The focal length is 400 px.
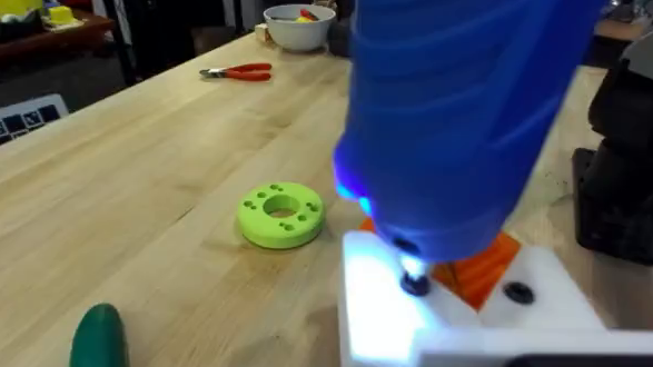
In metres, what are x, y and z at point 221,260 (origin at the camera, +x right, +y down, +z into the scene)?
(-0.099, 0.073, 0.383)

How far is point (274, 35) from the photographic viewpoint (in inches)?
33.26

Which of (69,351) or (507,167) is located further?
(69,351)

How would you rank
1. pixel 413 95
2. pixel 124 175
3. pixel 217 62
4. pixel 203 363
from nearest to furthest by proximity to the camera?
pixel 413 95 < pixel 203 363 < pixel 124 175 < pixel 217 62

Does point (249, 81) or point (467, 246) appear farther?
point (249, 81)

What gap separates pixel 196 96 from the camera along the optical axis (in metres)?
0.68

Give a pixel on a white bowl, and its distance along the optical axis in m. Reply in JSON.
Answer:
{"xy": [299, 25], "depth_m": 0.801}

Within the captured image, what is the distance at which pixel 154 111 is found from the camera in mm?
633

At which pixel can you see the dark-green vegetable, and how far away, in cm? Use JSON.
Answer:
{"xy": [98, 341], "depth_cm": 28.0}

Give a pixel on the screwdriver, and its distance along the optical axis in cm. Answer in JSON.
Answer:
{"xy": [459, 102], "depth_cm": 9.0}

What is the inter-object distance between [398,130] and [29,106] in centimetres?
160.3

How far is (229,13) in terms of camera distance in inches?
111.42

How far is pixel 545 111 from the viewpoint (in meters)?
0.10

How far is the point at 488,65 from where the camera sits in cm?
8.6

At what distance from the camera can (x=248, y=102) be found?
665 millimetres

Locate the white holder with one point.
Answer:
(383,303)

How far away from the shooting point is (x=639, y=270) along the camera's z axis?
0.39m

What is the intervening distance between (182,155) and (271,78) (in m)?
0.28

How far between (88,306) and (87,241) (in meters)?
0.09

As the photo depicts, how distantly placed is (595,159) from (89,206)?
55.4 centimetres

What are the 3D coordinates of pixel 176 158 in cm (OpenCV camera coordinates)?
(-19.5, -3.3, 52.6)
